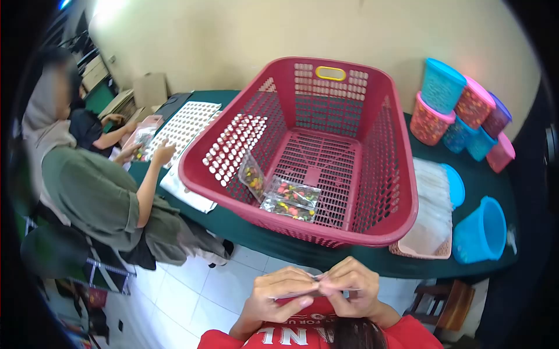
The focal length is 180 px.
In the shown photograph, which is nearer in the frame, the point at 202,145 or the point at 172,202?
the point at 202,145

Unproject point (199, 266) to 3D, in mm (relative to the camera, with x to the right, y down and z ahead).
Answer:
(-642, 747, 1102)

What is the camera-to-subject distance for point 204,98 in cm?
100.6

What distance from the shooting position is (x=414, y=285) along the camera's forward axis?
0.837 meters

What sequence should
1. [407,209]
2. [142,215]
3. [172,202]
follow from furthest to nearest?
1. [172,202]
2. [142,215]
3. [407,209]

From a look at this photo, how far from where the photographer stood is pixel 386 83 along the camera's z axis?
43.3cm

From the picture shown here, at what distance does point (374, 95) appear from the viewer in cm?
51.0

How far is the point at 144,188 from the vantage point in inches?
14.57

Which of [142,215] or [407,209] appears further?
[142,215]

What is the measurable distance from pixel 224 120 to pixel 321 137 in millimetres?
431

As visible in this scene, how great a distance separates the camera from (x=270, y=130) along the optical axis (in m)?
0.621

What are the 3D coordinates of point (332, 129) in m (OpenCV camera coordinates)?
(0.201, -0.161, 0.704)

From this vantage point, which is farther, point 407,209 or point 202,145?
point 202,145

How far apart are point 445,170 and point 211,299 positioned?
5.257 feet

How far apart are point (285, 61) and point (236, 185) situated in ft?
1.423

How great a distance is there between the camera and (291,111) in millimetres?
695

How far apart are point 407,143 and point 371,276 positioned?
0.851ft

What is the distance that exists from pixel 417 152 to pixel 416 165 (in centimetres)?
38.6

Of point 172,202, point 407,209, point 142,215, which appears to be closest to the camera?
point 407,209

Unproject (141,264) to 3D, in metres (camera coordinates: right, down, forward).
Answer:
(-0.488, 0.327, 0.397)

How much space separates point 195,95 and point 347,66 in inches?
39.50

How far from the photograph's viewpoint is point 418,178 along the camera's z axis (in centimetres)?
43.5

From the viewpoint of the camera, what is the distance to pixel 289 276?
181 millimetres
